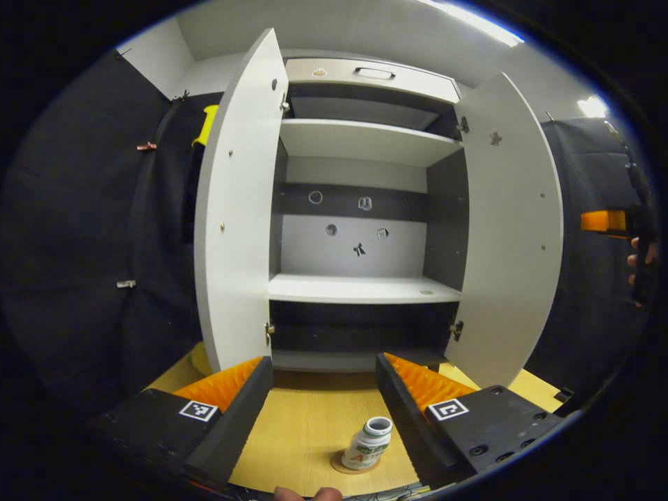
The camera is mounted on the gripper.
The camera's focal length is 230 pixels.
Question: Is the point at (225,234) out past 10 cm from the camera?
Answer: Yes

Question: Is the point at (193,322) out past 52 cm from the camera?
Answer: Yes

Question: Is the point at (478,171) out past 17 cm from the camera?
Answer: Yes

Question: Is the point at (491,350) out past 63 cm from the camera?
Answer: No

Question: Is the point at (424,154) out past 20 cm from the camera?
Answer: Yes

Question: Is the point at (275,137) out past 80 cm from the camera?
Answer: No

